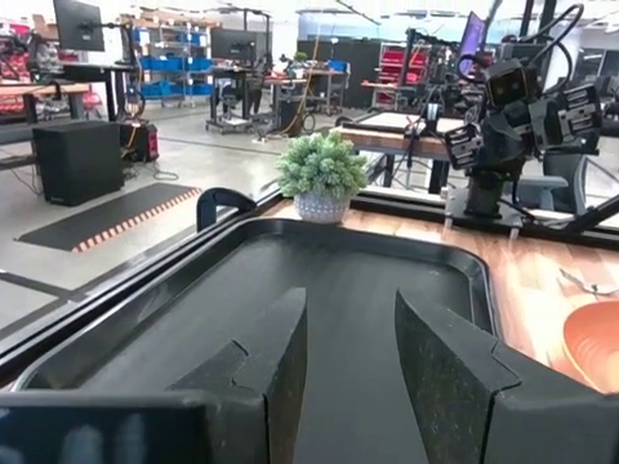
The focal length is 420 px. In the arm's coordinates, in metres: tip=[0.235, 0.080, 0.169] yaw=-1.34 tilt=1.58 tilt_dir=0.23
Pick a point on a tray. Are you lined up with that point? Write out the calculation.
Tray: at (342, 290)
Going straight down, the gripper lands: below the picture
Error right in the picture ≈ 0.024 m
Error up in the picture ≈ 0.356 m
Picture right, in the arm's axes = (cos(yaw), sin(yaw)) = (cos(-1.34), sin(-1.34)) = (0.229, -0.973)
Picture up, in the arm's axes = (-sin(yaw), cos(yaw)) = (0.973, 0.229)
Move = error right · picture right + error up · picture up = 0.024 · (0.229, -0.973) + 0.356 · (0.973, 0.229) = (0.352, 0.058) m
New position = tip + move = (0.235, 0.080) + (0.352, 0.058) = (0.587, 0.138) m
Length of the move = √(0.352² + 0.058²) = 0.357 m
Lined up (within 0.02 m)? 0.357 ≥ 0.02, so no
